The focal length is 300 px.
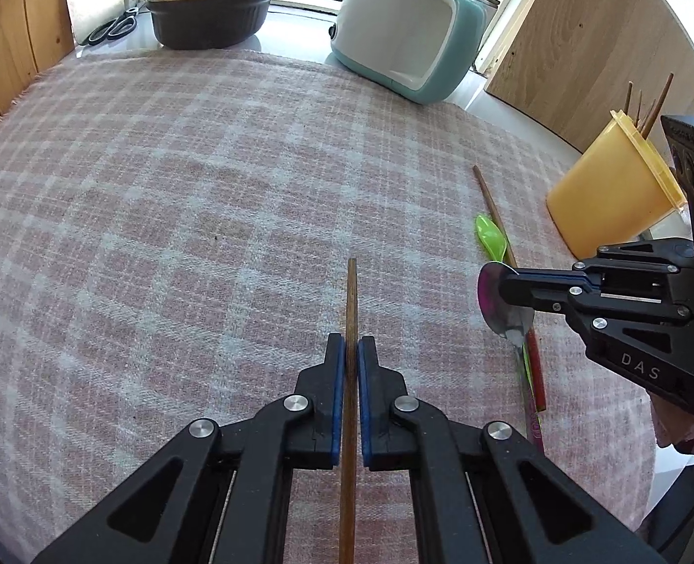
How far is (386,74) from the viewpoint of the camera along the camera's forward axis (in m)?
0.26

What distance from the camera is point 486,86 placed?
1.216 ft

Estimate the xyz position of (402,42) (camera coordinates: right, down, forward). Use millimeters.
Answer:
(55, -233, 225)

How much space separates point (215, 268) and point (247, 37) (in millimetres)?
323

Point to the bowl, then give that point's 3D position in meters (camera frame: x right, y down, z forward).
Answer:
(495, 296), at (0.088, 0.010, 0.164)

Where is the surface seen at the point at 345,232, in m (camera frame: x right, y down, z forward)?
(-0.001, -0.031, 0.191)

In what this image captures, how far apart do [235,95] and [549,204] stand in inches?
13.27

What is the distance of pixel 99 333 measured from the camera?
12.5cm

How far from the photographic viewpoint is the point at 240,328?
151 mm

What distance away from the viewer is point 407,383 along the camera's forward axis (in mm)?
162

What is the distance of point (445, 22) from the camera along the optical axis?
0.609 feet

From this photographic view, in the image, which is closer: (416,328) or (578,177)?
(416,328)

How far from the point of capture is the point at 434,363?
0.559ft

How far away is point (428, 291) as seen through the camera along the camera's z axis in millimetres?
190

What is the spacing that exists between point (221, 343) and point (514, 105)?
0.53m

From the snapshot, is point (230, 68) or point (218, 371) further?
point (230, 68)

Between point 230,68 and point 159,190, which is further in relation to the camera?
point 230,68

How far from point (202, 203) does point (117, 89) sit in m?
0.21

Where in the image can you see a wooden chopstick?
(350, 301)
